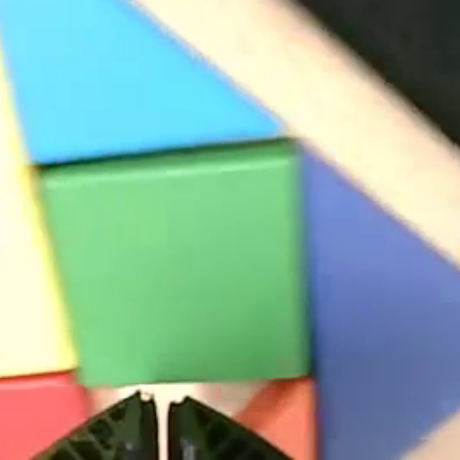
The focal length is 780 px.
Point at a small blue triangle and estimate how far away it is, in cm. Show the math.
Position in the image: (105, 84)
Edges: (28, 144), (138, 11)
Span in the image = √((138 - 28)² + (144 - 11)²) = 173 px
Physical span ≈ 2.4 cm
Depth = focal length · physical span / span in the image = 780 · 2.4 / 173 = 10.8 cm
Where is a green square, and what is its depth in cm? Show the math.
Position in the image: (177, 244)
Edges: (61, 274), (302, 258)
Span in the image = √((302 - 61)² + (274 - 258)²) = 242 px
Physical span ≈ 3.7 cm
Depth = focal length · physical span / span in the image = 780 · 3.7 / 242 = 11.9 cm
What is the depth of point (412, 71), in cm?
10.9
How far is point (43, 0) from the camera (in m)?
0.103
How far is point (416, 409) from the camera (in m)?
0.131
